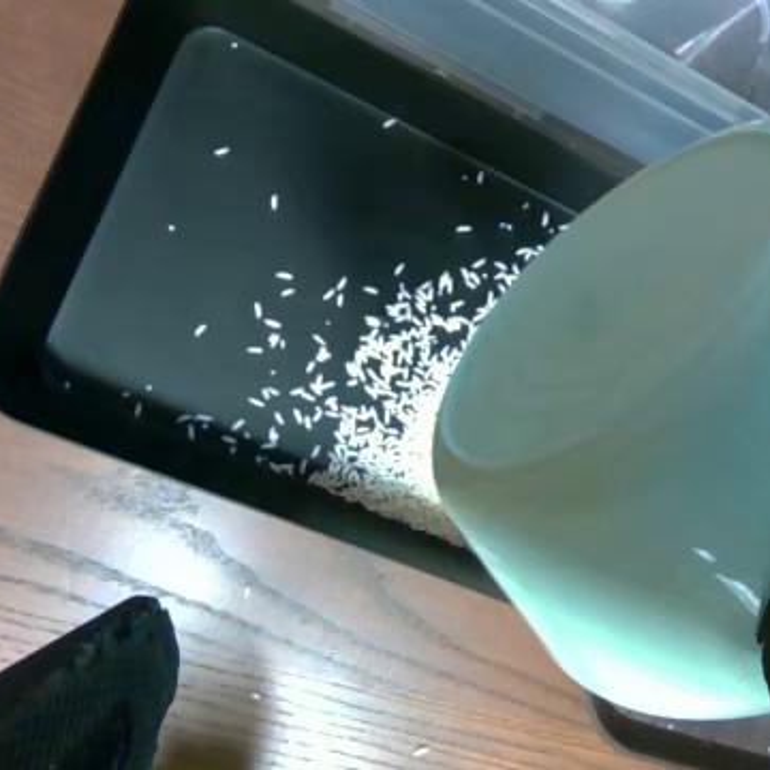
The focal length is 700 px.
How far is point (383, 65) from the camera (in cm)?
30.4
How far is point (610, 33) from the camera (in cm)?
32.9
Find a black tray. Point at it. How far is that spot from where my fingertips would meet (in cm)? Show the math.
Where the fingertips would meet: at (458, 632), depth ~ 9.5 cm
Black tray: at (86, 339), depth ~ 29.3 cm
Forward = object depth - fingertip depth = 29.3 - 9.5 = 19.8 cm
Right of the fingertips ~ -16.0 cm
Down from the fingertips ~ -5.4 cm
Straight-line distance = sqrt(forward**2 + right**2 + down**2) = sqrt(19.8**2 + (-16.0)**2 + (-5.4)**2) = 26.0 cm
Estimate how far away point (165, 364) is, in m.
0.300
